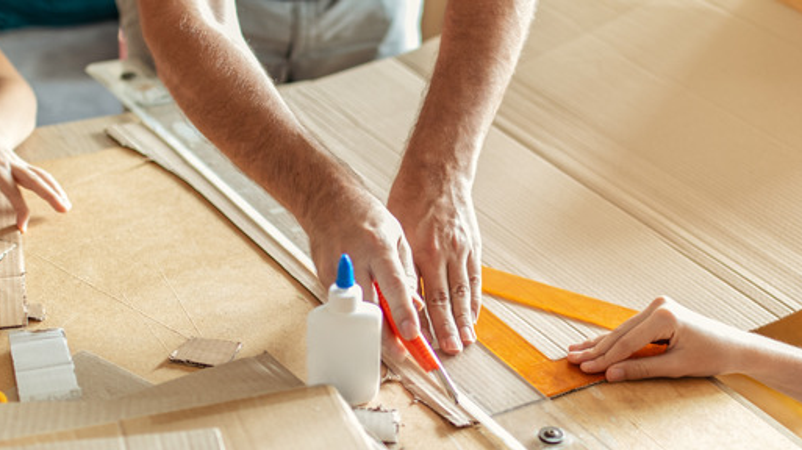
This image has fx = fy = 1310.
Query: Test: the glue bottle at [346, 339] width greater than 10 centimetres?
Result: Nope.
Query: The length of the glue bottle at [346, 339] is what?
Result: 12.6 centimetres or so.
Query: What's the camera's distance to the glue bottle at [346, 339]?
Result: About 110.6 centimetres from the camera.
